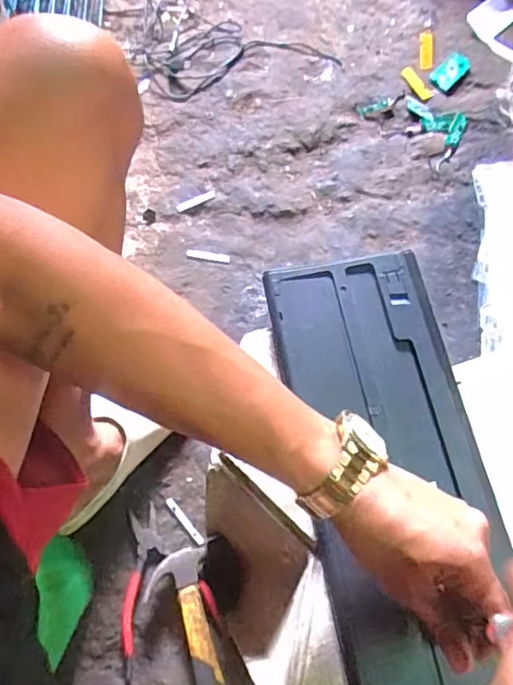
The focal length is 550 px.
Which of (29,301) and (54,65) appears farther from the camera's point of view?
(54,65)

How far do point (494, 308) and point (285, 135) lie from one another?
40.8 centimetres

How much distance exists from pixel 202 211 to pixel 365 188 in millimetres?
254

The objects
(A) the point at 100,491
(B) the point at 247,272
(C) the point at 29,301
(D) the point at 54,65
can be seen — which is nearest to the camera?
(C) the point at 29,301

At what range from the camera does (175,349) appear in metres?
0.317

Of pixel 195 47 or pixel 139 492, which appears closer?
pixel 139 492

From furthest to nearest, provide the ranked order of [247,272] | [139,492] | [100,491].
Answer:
[247,272]
[139,492]
[100,491]

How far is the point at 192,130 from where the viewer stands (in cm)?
83.0

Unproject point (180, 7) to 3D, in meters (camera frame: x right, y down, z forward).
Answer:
(-0.124, -0.543, 0.863)

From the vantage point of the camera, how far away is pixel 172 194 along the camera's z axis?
800 millimetres

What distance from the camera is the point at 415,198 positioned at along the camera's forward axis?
0.833 m

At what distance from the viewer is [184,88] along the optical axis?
0.845m

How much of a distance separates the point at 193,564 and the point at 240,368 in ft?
1.267

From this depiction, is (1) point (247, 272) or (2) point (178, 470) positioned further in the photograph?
(1) point (247, 272)

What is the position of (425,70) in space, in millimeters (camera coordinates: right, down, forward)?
(284, -456, 888)

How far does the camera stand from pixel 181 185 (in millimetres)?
804

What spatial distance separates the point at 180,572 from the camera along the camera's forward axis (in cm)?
63.0

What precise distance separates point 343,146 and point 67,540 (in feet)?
2.186

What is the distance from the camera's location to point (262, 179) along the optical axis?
0.826 metres

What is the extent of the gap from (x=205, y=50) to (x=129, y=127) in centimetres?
56.6

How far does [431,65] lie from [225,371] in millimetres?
801

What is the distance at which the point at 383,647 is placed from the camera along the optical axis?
1.358 ft

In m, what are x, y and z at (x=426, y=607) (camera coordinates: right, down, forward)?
(0.105, 0.162, 0.349)
